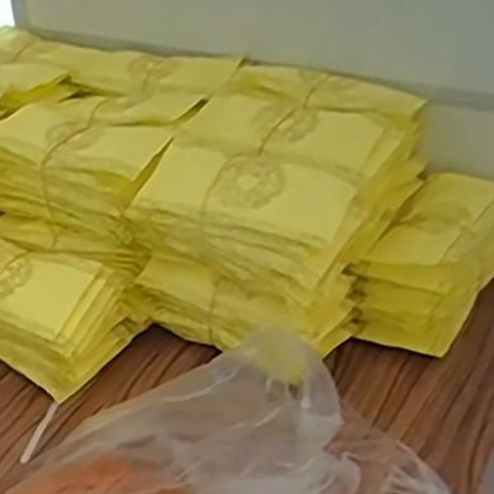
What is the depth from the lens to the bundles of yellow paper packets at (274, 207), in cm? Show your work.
Opposite edges: (129, 205), (405, 203)
Actual size across the line of sight ~ 25.3 cm
Apparent size = sqrt((405 - 129)**2 + (205 - 203)**2) = 276 px
Focal length ~ 780 px
Distance = focal length * actual size / apparent size = 780 * 25.3 / 276 = 71.5 cm
